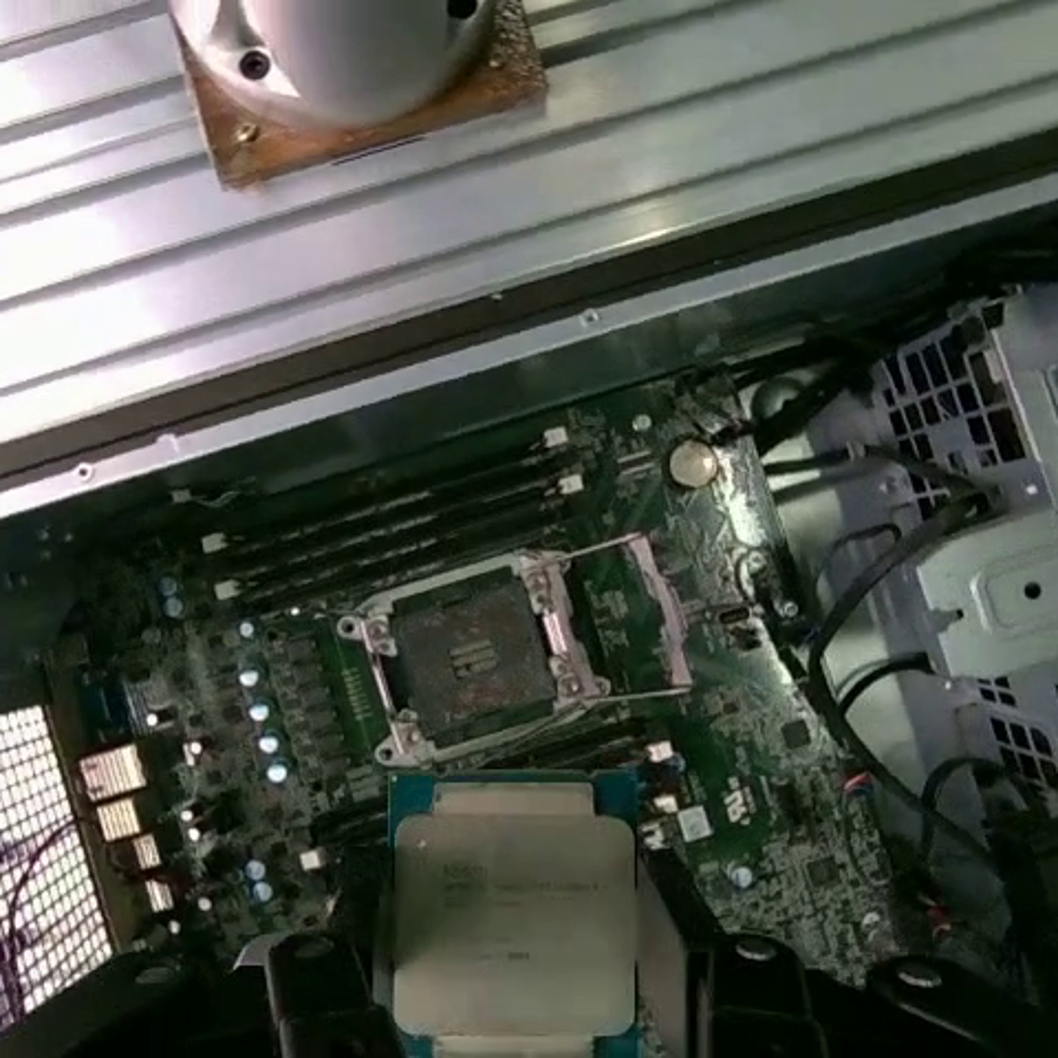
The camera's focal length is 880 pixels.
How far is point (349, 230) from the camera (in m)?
0.40
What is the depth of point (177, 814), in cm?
36.5
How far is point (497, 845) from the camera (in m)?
0.15
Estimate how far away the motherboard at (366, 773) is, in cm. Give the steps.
Actual size ≈ 28.9 cm
Edge pixels: (101, 837), (789, 672)
Size in pixels = sqrt((789 - 101)^2 + (837 - 672)^2) = 708 px
Distance = focal length * actual size / size in pixels = 880 * 28.9 / 708 = 35.9 cm
